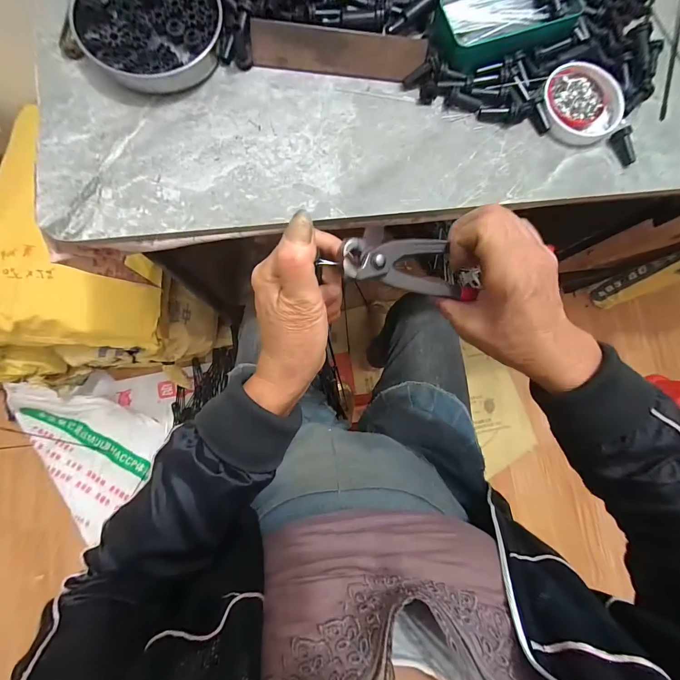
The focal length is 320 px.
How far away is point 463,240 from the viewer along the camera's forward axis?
227 mm

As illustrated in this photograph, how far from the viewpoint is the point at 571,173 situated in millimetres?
364

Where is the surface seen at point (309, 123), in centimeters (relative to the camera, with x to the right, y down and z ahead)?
(-3.2, -23.0, 34.5)

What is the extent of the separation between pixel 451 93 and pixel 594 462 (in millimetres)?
380

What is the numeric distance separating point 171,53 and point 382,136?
0.233 m

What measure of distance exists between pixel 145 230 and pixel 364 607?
0.357 metres

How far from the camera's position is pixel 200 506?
22.9cm

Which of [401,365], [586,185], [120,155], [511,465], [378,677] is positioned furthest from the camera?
[511,465]

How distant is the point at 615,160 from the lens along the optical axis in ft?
1.205

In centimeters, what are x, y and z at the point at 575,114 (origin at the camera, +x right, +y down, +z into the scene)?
(26.4, -25.3, 36.4)

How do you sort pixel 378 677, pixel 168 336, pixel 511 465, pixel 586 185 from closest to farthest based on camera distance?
1. pixel 378 677
2. pixel 586 185
3. pixel 168 336
4. pixel 511 465

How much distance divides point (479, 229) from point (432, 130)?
213mm

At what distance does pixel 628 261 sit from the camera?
1007mm

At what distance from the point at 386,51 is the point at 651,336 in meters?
1.534

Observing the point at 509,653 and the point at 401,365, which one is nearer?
the point at 509,653

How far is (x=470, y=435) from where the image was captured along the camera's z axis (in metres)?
0.478

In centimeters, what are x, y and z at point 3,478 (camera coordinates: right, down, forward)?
(-103.2, 42.5, 99.5)

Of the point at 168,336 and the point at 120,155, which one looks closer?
the point at 120,155

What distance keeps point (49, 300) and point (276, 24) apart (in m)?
0.715

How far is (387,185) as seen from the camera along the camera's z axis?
34.2cm

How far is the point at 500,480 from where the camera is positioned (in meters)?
1.151

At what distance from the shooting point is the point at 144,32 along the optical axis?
338 mm
